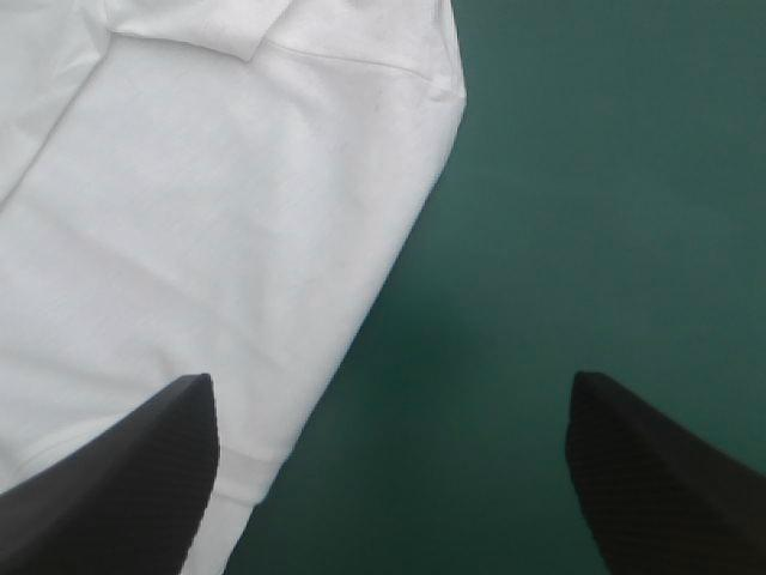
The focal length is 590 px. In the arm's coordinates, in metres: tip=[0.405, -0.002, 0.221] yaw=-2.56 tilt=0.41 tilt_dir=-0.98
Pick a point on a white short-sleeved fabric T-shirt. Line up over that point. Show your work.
White short-sleeved fabric T-shirt: at (222, 167)
Spot straight below the gripper: (384, 347)
Offset right in the image ≈ -0.075 m
Offset up in the image ≈ 0.079 m
Image right, in the arm's axes = (cos(yaw), sin(yaw)) = (cos(-2.56), sin(-2.56)) = (-0.836, -0.549)
Image up, in the arm's axes = (-sin(yaw), cos(yaw)) = (0.549, -0.836)
Move = offset right · image right + offset up · image up = -0.075 · (-0.836, -0.549) + 0.079 · (0.549, -0.836) = (0.106, -0.025) m
New position = tip + move = (0.405, -0.002) + (0.106, -0.025) = (0.511, -0.027) m
Length of the move = √(0.106² + (-0.025)²) = 0.109 m
Lined up before the move (within 0.02 m)? 0.109 ≥ 0.02, so no
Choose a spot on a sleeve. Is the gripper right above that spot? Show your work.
Sleeve: at (230, 26)
Spot straight below the gripper: (384, 347)
Offset right in the image ≈ -0.073 m
Offset up in the image ≈ 0.144 m
Image right, in the arm's axes = (cos(yaw), sin(yaw)) = (cos(-2.56), sin(-2.56)) = (-0.836, -0.549)
Image up, in the arm's axes = (-sin(yaw), cos(yaw)) = (0.549, -0.836)
Move = offset right · image right + offset up · image up = -0.073 · (-0.836, -0.549) + 0.144 · (0.549, -0.836) = (0.140, -0.080) m
New position = tip + move = (0.405, -0.002) + (0.140, -0.080) = (0.545, -0.082) m
Length of the move = √(0.140² + (-0.080)²) = 0.161 m
Lined up (within 0.02 m)? 0.161 ≥ 0.02, so no
